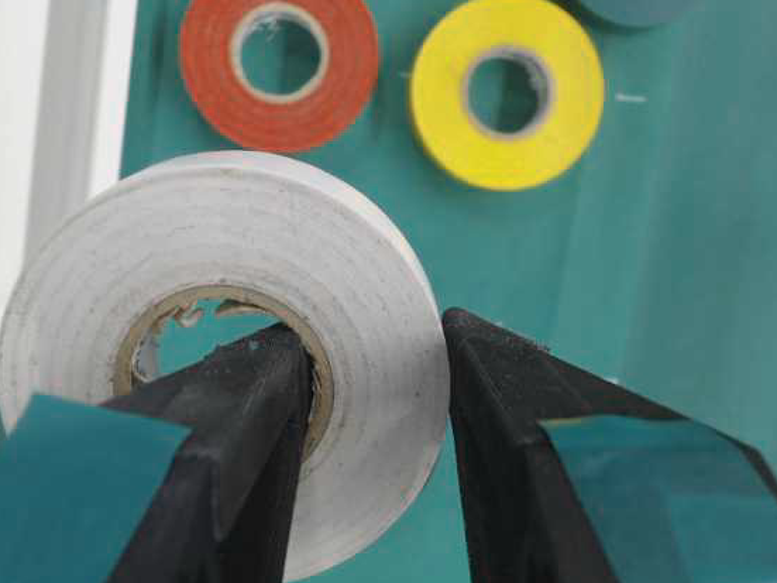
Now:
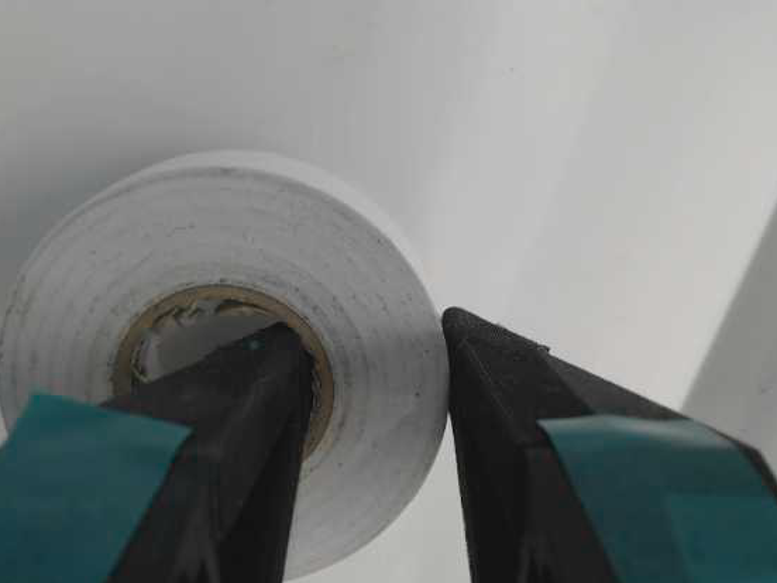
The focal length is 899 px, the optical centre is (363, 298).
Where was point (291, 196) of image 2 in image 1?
moved
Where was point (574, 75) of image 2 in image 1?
out of view
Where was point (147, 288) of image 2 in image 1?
moved
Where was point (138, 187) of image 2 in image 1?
moved
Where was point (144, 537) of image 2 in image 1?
on the gripper
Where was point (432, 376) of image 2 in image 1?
moved
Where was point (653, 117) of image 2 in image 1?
out of view
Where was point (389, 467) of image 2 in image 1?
moved
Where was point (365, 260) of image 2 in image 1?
moved
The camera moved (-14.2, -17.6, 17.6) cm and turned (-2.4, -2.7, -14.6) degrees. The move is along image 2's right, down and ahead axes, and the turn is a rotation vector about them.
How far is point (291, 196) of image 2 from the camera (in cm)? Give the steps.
Match in image 1: it moved, so can't triangulate
Depth ~ 13.3 cm
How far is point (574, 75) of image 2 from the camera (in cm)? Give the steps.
Match in image 1: out of view, so can't triangulate
Depth ~ 17.0 cm
